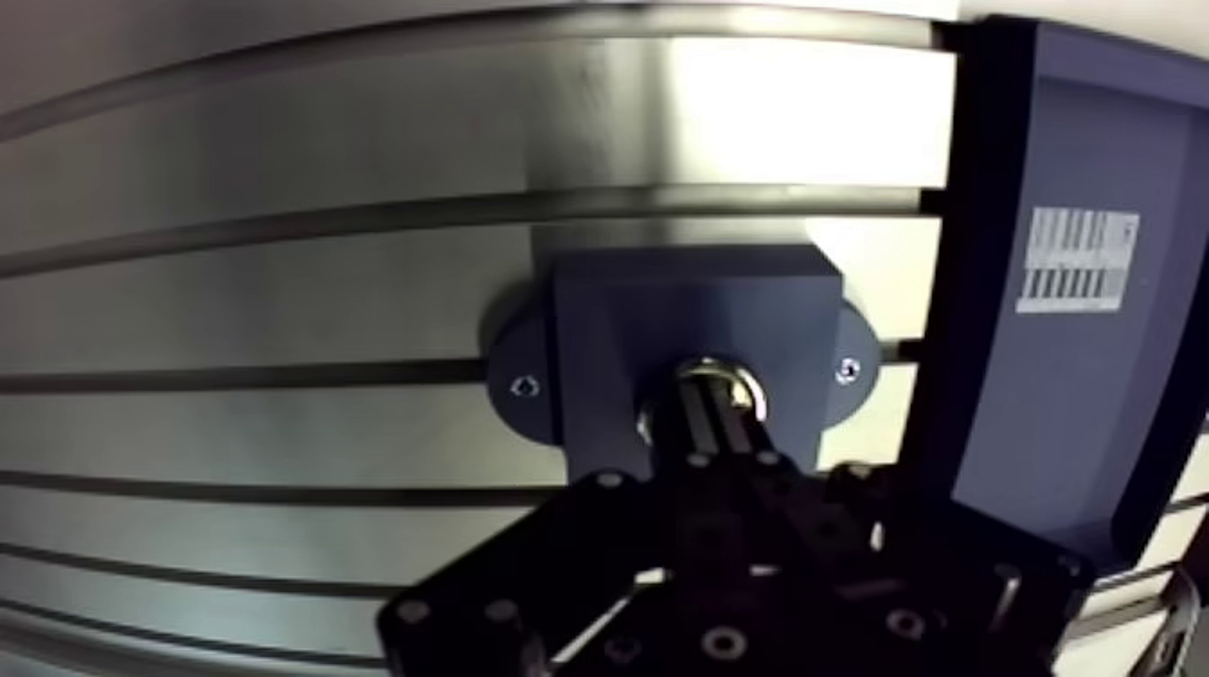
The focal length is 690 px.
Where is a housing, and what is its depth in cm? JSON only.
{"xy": [693, 306], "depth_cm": 17.2}
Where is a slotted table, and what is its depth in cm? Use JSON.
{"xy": [360, 270], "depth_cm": 19.3}
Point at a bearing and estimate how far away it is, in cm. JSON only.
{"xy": [742, 382], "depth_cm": 17.6}
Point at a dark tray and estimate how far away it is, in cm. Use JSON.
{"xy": [1080, 415], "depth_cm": 21.1}
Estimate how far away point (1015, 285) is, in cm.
18.8
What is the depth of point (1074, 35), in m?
0.130
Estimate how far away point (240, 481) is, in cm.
23.0
